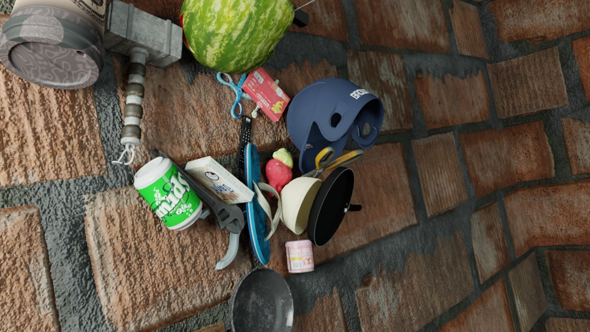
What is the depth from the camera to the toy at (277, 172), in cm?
127.0
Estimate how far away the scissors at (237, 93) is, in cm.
124.3
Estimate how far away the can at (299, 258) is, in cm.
125.0
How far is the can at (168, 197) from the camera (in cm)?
99.8
